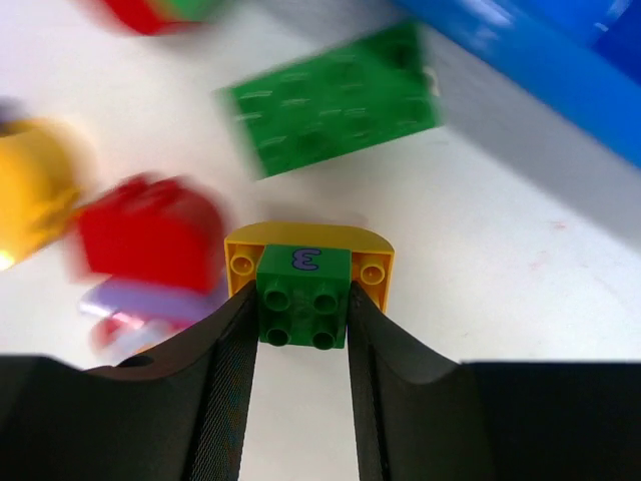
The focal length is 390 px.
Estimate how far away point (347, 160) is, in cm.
16.6
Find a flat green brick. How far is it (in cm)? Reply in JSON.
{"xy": [336, 100], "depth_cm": 11.7}
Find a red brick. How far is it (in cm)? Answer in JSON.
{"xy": [150, 235], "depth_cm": 15.9}
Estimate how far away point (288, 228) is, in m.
0.157
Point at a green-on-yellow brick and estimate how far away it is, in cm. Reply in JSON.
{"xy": [304, 253], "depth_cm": 13.9}
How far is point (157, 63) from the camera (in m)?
0.155
